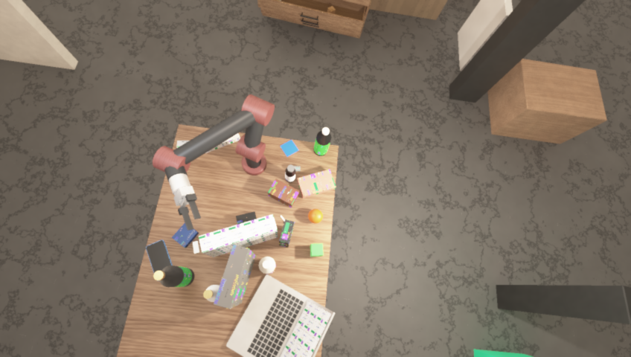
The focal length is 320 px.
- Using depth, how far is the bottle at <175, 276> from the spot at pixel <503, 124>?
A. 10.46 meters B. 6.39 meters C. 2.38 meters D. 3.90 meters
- C
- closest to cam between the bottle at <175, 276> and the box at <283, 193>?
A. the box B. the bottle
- B
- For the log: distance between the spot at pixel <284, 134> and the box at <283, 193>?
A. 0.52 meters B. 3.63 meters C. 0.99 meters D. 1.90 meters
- C
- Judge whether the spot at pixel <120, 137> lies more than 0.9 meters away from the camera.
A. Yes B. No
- A
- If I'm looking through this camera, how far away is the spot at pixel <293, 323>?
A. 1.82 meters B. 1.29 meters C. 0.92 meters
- B
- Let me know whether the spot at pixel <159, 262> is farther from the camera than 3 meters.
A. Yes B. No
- B
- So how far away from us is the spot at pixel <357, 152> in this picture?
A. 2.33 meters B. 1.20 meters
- A
